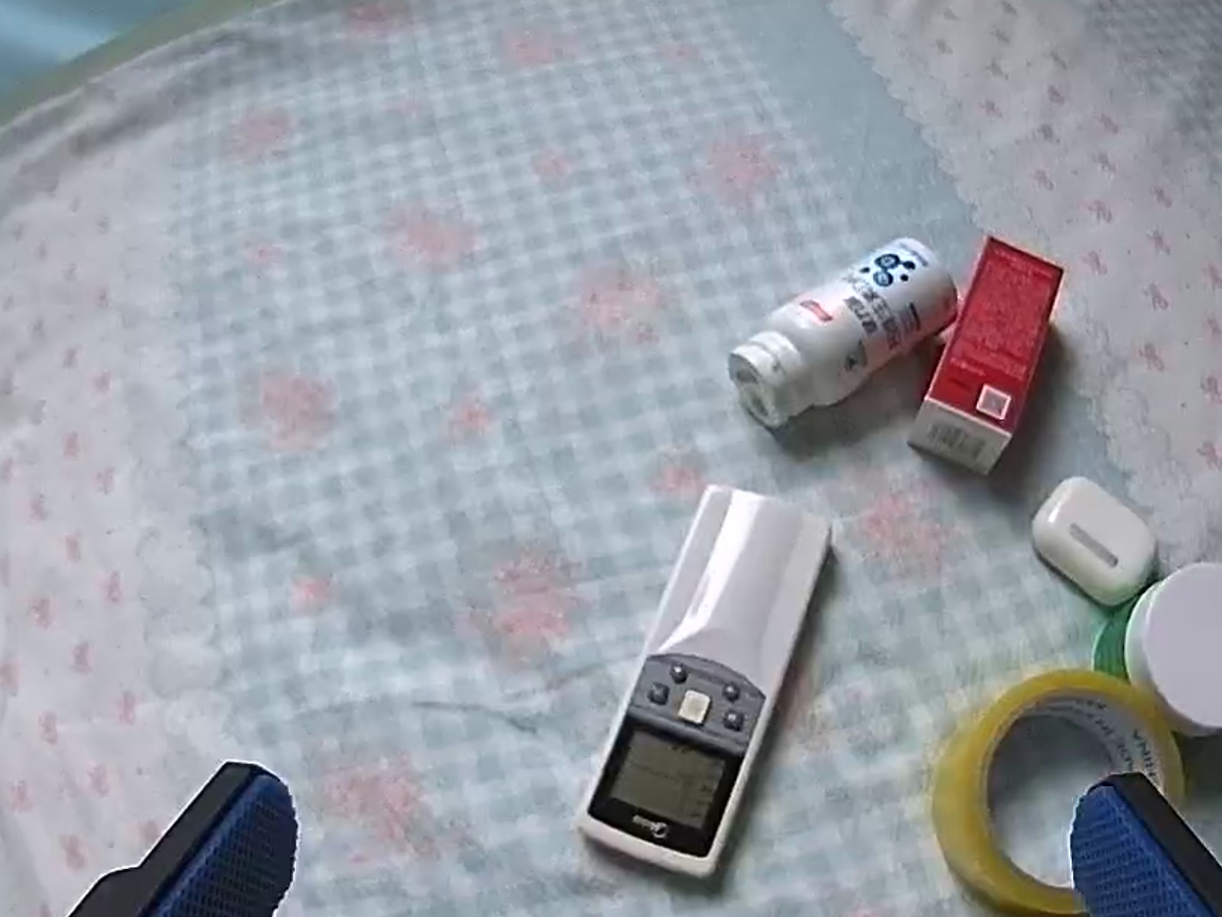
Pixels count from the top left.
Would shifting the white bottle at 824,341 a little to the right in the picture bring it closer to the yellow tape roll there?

yes

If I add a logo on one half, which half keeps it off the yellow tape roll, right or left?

left

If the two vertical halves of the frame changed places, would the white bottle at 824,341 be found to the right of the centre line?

no

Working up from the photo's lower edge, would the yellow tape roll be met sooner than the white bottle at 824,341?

yes

